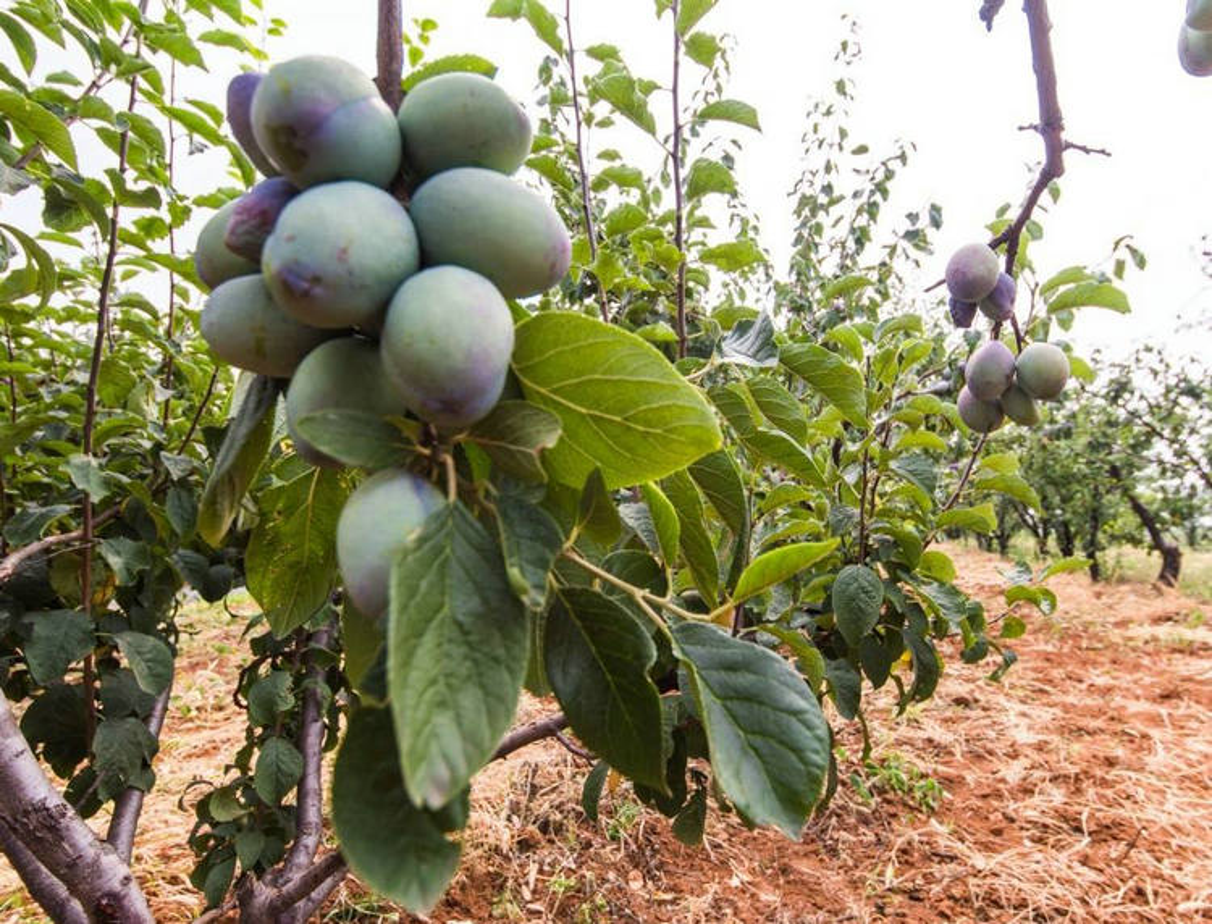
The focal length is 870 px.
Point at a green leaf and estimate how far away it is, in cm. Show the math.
Position in the image: (453, 655)
Edges: (440, 806), (456, 503)
Apparent span = sqrt((456 - 440)**2 + (806 - 503)**2) = 303 px
Actual span ~ 8.6 cm
Distance = focal length * actual span / apparent span = 870 * 8.6 / 303 = 24.7 cm
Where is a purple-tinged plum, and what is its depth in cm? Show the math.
Position in the image: (448, 344)
Edges: (443, 267), (453, 428)
Apparent span = sqrt((453 - 443)**2 + (428 - 267)**2) = 161 px
Actual span ~ 4.8 cm
Distance = focal length * actual span / apparent span = 870 * 4.8 / 161 = 25.9 cm
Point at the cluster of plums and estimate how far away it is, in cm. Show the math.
Position in the image: (375, 268)
Edges: (351, 65), (380, 613)
Apparent span = sqrt((380 - 351)**2 + (613 - 65)**2) = 549 px
Actual span ~ 17.6 cm
Distance = focal length * actual span / apparent span = 870 * 17.6 / 549 = 27.9 cm
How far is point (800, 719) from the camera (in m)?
0.33
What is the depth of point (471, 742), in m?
0.23
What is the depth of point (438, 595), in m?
0.25
